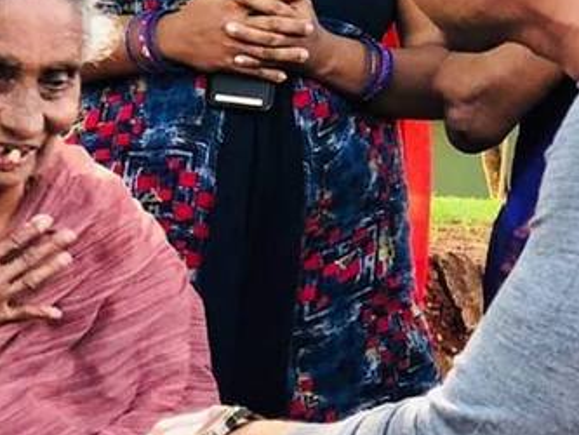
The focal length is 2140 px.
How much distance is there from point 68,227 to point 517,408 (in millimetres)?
1299

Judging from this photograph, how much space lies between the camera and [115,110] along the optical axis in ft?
13.3

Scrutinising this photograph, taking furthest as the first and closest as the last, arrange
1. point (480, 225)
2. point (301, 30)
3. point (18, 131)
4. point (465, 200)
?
point (465, 200) > point (480, 225) > point (301, 30) > point (18, 131)

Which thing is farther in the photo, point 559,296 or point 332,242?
point 332,242

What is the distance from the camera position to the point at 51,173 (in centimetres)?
347

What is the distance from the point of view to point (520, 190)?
3514mm

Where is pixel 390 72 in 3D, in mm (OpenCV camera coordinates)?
(190, -273, 4033)

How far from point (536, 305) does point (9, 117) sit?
127 centimetres

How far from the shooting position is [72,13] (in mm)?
3370

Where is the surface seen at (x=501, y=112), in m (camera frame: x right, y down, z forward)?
(0.38, -0.19, 3.83)

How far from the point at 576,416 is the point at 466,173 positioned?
17440mm

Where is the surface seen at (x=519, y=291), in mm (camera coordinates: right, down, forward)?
(248, 80, 2316)

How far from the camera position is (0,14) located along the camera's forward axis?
332 centimetres

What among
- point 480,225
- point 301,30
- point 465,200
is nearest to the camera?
point 301,30

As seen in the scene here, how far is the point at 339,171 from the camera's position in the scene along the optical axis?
4.09 m

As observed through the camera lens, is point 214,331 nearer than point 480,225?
Yes

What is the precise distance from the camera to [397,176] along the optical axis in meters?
4.22

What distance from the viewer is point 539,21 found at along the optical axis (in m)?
2.56

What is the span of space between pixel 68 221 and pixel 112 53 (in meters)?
0.60

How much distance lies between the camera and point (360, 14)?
4103mm

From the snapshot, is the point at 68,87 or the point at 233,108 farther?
the point at 233,108

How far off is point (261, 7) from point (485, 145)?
0.48 m

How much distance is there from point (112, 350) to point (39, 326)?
127mm
